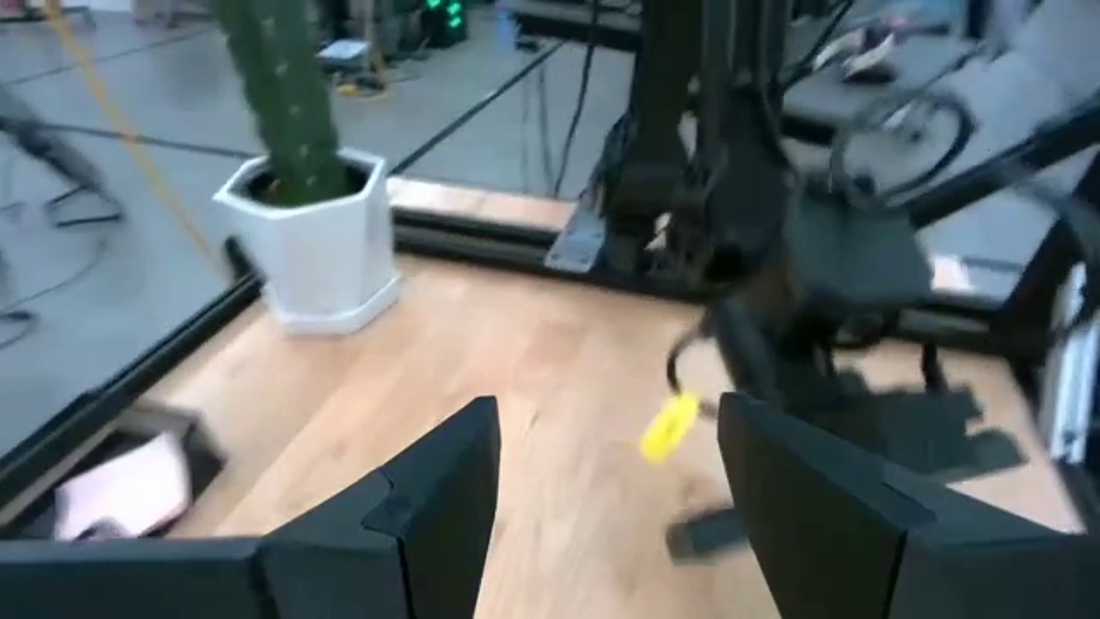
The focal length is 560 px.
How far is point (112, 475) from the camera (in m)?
0.396
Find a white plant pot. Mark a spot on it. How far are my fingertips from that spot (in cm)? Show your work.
Where the fingertips would meet: pixel (606, 412), depth ≈ 11.0 cm
White plant pot: pixel (318, 246), depth ≈ 47.2 cm
Forward = object depth - fingertip depth = 47.2 - 11.0 = 36.2 cm
Right of the fingertips ≈ -21.1 cm
Down from the fingertips ≈ -7.7 cm
Total distance = √(forward² + right² + down²) = √(36.2² + (-21.1)² + (-7.7)²) = 42.6 cm
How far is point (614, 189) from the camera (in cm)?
52.6
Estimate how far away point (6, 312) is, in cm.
195.3
